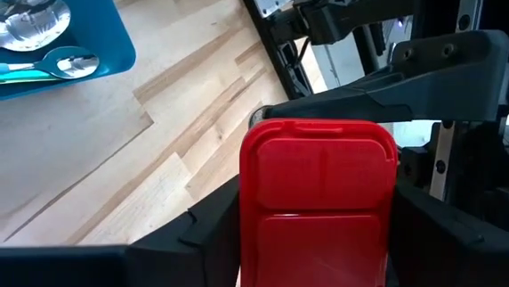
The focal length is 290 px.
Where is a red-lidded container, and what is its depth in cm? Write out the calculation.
Pixel: (319, 163)
Endpoints: (240, 205), (390, 205)
Size in the image = 390 - 240 = 150 px
Real size: about 4.3 cm
Depth = focal length * real size / size in the image = 290 * 4.3 / 150 = 8.3 cm
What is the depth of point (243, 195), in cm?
8.0
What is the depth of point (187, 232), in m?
0.06
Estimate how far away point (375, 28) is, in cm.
91.8
